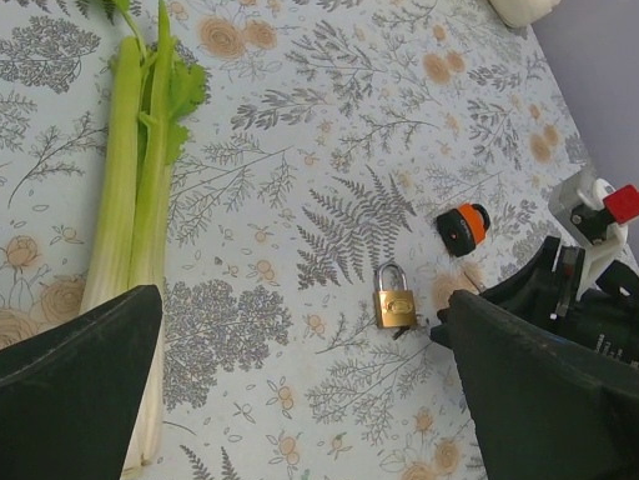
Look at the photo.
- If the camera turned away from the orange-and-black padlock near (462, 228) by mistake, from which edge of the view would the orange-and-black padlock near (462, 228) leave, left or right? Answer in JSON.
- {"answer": "right"}
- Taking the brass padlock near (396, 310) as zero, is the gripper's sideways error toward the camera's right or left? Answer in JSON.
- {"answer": "left"}
